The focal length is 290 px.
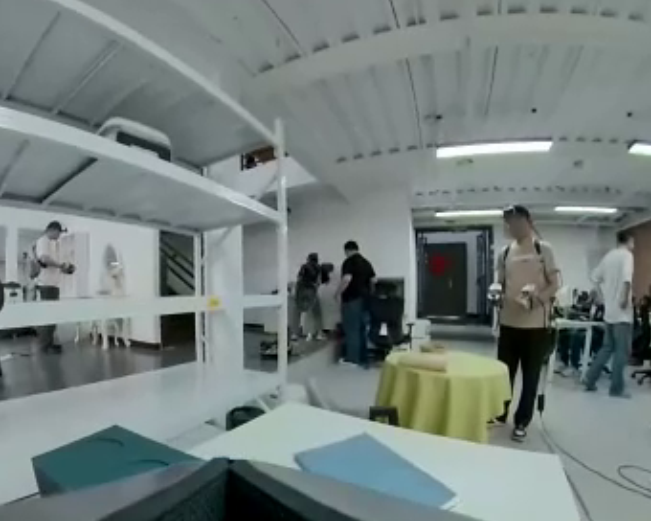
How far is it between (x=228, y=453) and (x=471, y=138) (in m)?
4.008

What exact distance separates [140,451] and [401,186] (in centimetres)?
515.5

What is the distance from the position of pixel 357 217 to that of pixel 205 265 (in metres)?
3.733

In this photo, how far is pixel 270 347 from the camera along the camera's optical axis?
3.252m

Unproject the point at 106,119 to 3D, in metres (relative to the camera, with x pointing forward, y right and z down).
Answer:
(1.015, -0.909, -0.689)

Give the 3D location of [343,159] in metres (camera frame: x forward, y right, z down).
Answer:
(4.062, 0.276, -1.361)

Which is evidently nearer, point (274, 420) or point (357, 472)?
point (357, 472)

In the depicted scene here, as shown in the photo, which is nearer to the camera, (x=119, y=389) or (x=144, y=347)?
(x=119, y=389)

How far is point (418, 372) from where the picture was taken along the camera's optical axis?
1.231 meters

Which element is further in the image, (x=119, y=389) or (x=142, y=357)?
(x=142, y=357)

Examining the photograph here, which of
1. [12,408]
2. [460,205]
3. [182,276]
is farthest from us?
[460,205]

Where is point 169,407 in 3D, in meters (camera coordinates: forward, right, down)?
(0.844, -0.546, 0.529)

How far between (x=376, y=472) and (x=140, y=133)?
3.867 feet

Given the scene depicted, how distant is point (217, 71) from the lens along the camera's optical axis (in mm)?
1853

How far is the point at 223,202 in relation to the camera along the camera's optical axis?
1.111 meters

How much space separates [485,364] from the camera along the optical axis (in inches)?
52.69

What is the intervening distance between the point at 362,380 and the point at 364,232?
255.9cm

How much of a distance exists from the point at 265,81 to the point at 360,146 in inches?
66.15

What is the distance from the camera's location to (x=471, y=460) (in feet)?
1.424

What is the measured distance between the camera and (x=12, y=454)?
0.314 metres

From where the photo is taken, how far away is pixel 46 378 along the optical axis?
1751 millimetres

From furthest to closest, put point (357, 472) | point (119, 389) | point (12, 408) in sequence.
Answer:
point (119, 389) → point (12, 408) → point (357, 472)

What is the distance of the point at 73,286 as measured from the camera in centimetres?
376.7
